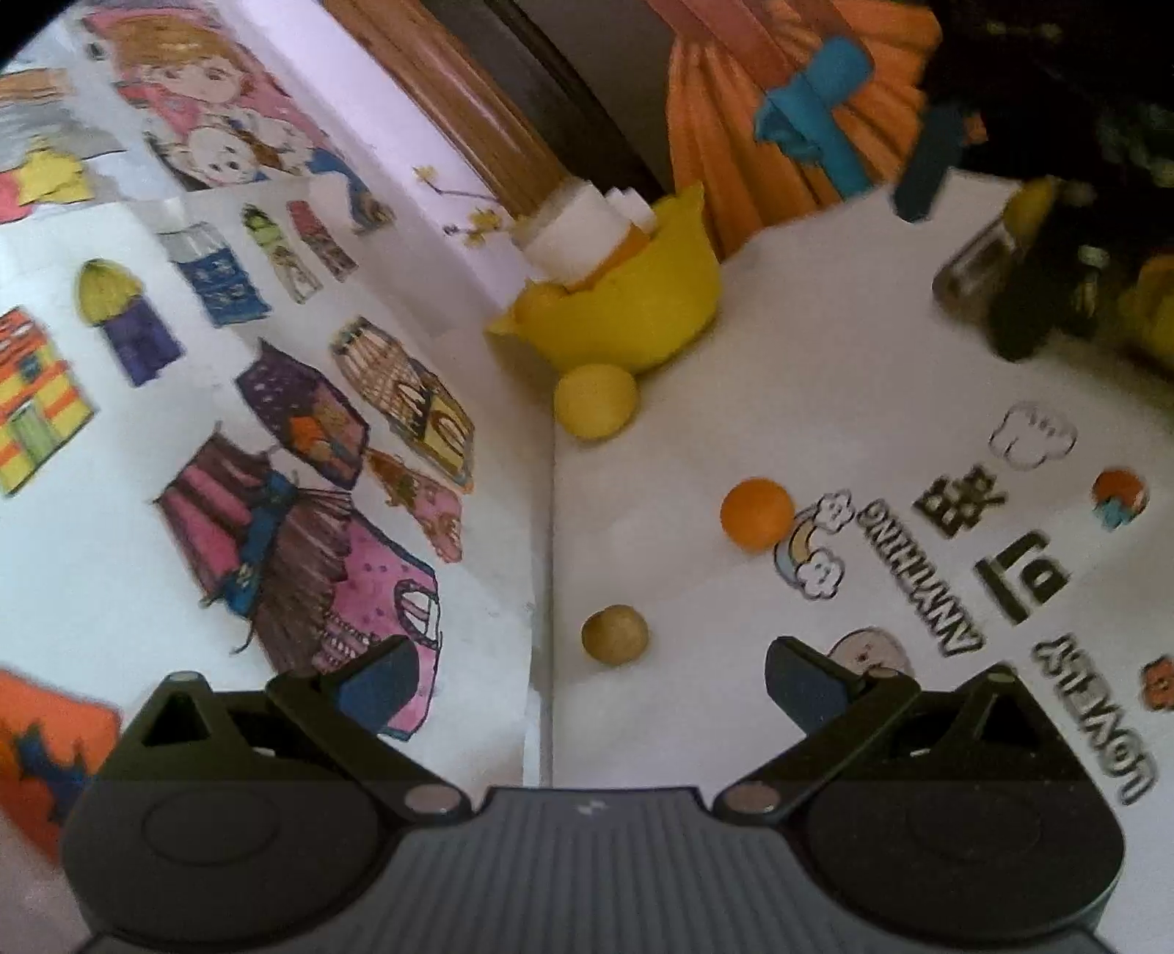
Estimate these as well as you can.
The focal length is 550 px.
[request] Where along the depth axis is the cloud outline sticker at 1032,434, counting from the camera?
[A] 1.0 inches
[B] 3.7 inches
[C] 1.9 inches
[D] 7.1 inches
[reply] [D]
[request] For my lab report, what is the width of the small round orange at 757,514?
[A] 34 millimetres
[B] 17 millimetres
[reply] [A]
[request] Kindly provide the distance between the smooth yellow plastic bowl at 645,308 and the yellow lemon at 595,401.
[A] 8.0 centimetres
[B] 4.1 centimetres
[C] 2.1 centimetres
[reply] [A]
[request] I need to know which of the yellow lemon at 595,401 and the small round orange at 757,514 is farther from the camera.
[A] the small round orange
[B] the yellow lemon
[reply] [B]
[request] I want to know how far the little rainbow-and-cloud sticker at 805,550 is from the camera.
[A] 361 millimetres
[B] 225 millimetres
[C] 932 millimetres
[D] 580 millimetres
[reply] [B]
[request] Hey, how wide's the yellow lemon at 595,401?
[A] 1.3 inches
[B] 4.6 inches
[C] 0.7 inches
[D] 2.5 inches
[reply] [D]
